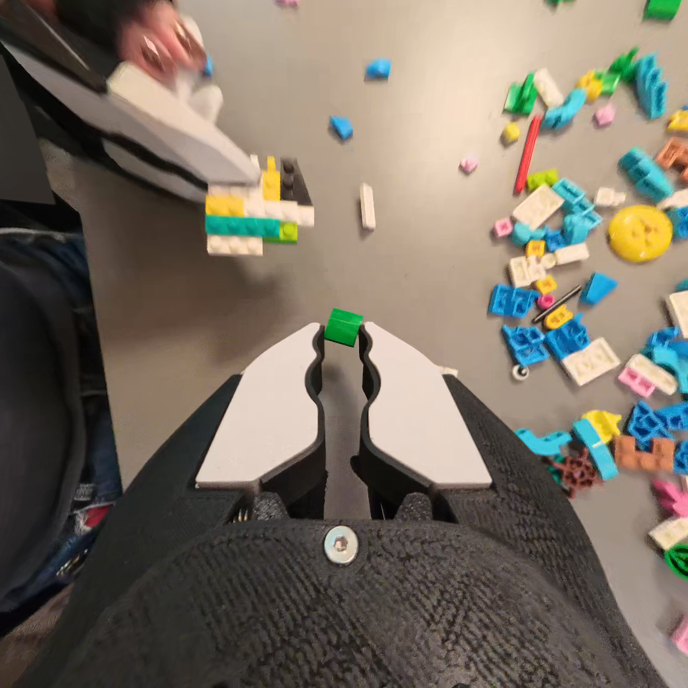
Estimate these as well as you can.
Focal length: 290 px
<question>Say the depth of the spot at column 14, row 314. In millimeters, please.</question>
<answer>The spot at column 14, row 314 has a depth from the camera of 222 mm.</answer>
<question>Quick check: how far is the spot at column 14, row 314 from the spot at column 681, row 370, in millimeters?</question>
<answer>The Euclidean distance from the spot at column 14, row 314 to the spot at column 681, row 370 measures 434 mm.</answer>
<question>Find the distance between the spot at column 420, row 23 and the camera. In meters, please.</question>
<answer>Relative to the camera, the spot at column 420, row 23 sits at a depth of 0.187 m.</answer>
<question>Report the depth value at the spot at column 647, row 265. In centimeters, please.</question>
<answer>The camera is separated from the spot at column 647, row 265 by 16.2 cm.</answer>
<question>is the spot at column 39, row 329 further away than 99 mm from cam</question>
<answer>Yes</answer>
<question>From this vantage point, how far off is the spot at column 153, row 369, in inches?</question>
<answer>From the viewpoint of this photo, the spot at column 153, row 369 is 7.1 in away.</answer>
